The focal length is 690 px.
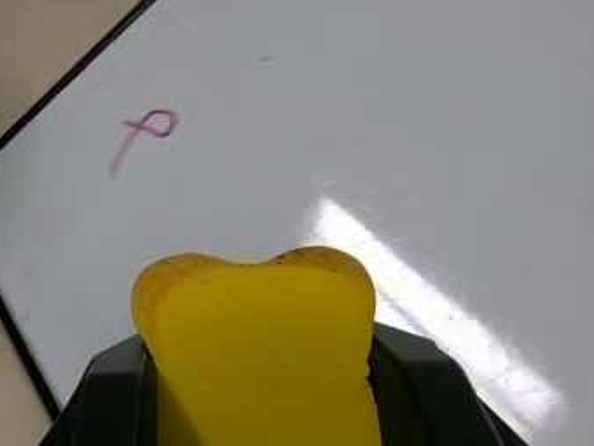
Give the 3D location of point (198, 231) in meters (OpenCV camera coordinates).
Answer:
(-0.026, 0.002, 0.181)

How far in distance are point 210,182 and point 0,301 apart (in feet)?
0.24

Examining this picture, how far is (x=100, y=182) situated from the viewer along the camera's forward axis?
0.20 m

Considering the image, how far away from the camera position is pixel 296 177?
0.18 meters

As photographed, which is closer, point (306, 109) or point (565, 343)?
point (565, 343)

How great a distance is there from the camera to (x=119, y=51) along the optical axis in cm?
22.4

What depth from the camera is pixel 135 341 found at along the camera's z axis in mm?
88

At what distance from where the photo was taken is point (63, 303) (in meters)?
0.18

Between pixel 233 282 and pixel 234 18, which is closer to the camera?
pixel 233 282

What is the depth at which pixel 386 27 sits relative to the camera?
19.3cm

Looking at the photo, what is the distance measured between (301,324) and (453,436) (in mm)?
23

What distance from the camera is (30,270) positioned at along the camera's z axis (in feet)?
0.64

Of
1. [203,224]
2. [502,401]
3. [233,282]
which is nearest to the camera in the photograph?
[233,282]

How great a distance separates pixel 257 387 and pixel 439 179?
0.321 ft

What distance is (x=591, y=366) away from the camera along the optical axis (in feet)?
0.46

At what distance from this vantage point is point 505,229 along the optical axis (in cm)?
15.7

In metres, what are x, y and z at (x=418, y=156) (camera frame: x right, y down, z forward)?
(0.028, -0.015, 0.172)

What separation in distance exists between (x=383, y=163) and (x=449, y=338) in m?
0.05

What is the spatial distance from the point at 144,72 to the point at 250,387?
156 millimetres

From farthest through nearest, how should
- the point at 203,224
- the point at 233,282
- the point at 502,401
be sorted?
1. the point at 203,224
2. the point at 502,401
3. the point at 233,282

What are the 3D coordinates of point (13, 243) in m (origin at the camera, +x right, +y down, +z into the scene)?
(-0.087, 0.006, 0.201)

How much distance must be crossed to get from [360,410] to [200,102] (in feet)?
0.45

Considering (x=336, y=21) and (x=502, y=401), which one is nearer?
(x=502, y=401)
